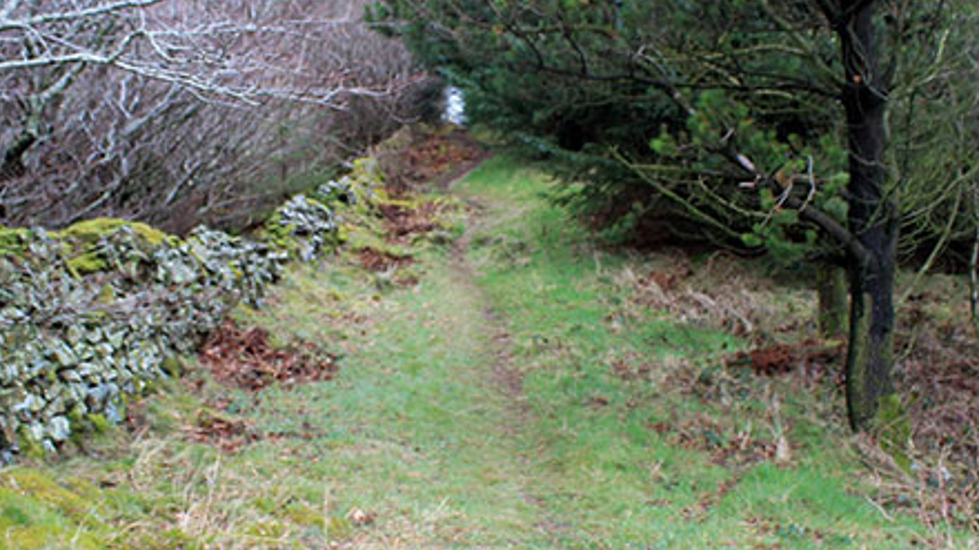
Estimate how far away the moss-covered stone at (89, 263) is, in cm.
744.9
